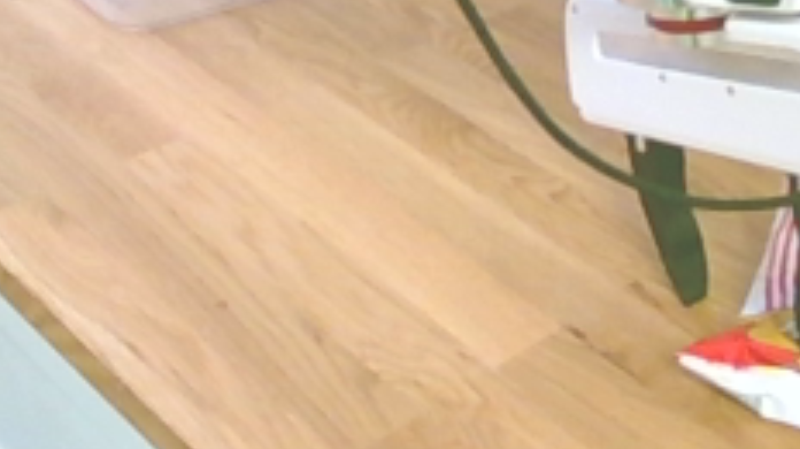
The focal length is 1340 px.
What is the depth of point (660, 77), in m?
0.64
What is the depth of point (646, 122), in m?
0.66
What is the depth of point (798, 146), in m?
0.57
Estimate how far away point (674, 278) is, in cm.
70.1
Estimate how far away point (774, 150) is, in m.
0.59
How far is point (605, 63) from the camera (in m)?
0.67
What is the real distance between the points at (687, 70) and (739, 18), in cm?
5.9
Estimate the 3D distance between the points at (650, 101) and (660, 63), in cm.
2.3
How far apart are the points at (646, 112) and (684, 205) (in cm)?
6.1
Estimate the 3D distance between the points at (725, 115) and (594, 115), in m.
0.10
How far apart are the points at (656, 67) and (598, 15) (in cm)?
4.4
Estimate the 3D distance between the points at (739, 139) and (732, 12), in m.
0.07
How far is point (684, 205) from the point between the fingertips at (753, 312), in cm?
6.4
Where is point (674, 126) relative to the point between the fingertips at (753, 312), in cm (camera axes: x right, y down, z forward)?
-4.7, -9.1, -3.0
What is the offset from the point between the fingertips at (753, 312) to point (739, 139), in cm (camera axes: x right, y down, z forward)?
-2.6, -8.2, -6.6
